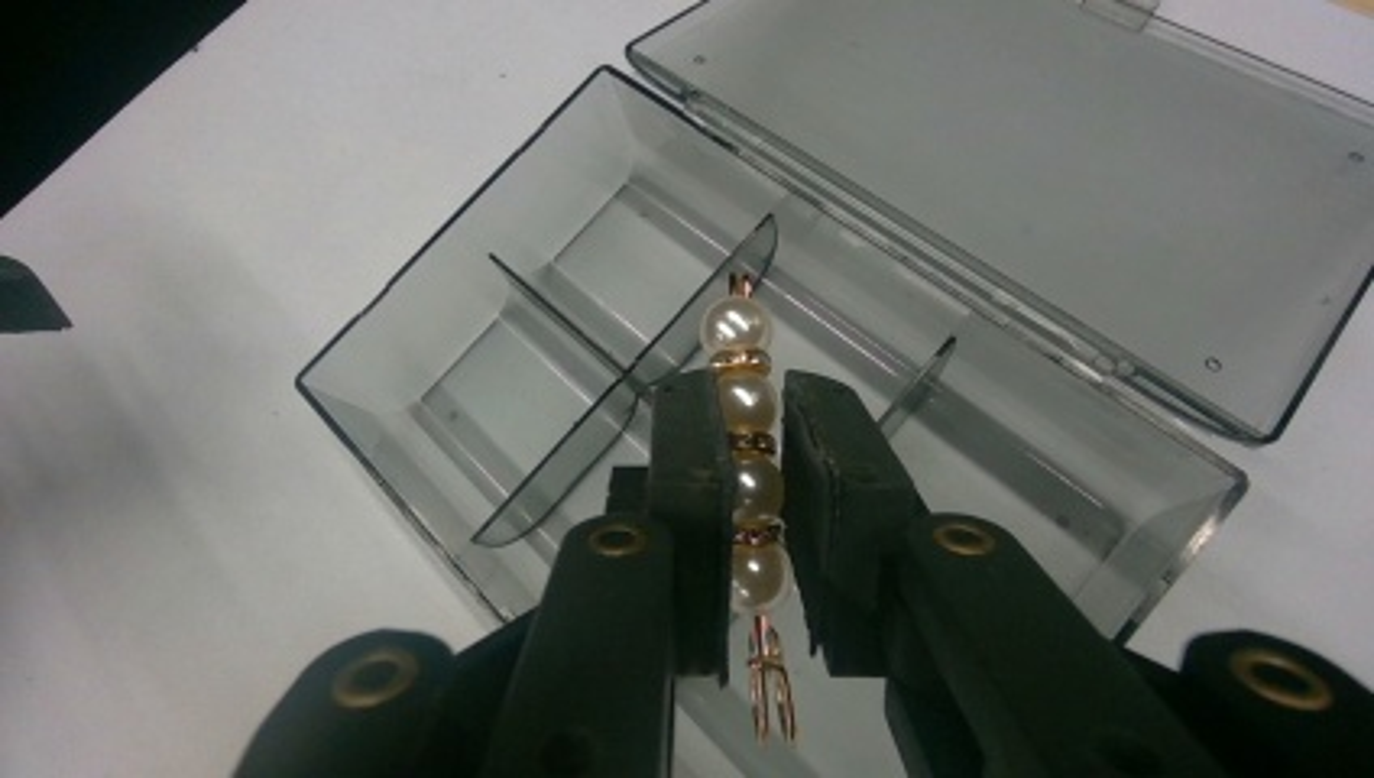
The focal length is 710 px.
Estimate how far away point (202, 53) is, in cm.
31.2
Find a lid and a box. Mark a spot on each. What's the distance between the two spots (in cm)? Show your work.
Lid: pixel (1122, 189), depth: about 19.6 cm
Box: pixel (999, 179), depth: about 20.5 cm
Gap in the image plane: about 3.1 cm
Depth gap = 20.5 - 19.6 = 0.9 cm
Distance = sqrt(gap in the image plane^2 + depth gap^2) = sqrt(3.1^2 + 0.9^2) = 3.2 cm
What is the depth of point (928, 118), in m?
0.217
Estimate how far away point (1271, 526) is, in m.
0.162
